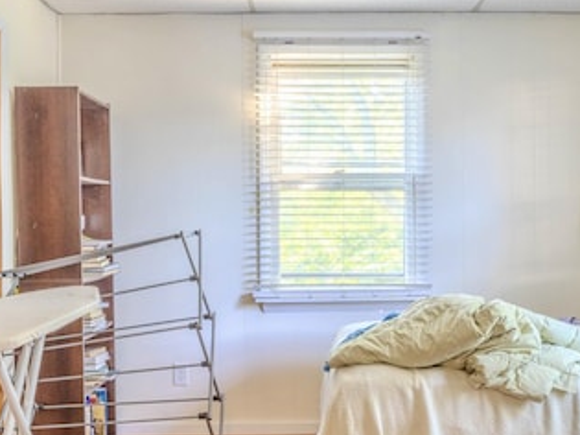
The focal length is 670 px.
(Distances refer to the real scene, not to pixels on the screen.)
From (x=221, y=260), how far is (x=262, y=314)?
0.38 meters

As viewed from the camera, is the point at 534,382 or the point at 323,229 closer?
the point at 534,382

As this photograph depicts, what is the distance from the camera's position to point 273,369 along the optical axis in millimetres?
3779

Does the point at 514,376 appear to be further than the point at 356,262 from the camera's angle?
No

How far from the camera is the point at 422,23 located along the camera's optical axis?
3.79 meters

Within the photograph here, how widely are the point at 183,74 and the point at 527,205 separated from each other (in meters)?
2.08

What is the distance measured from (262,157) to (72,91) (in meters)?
1.05

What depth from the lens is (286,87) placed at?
380 cm

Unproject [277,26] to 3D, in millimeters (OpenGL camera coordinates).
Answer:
(-68, 1065, -3791)

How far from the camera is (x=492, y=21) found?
3791 millimetres

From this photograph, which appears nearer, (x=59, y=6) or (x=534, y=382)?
(x=534, y=382)

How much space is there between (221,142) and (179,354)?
3.96ft

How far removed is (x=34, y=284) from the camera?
3.27m

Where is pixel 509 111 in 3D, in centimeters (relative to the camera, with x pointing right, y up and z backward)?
(125, 60, -378)

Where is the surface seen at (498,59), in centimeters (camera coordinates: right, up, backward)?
(119, 90, -379)

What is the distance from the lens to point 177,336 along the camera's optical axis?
3789 mm

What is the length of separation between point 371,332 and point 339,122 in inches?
63.1

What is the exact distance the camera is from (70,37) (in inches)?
152

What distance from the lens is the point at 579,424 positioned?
86.9 inches

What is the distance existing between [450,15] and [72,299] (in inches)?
105

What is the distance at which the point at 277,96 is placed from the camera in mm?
3799
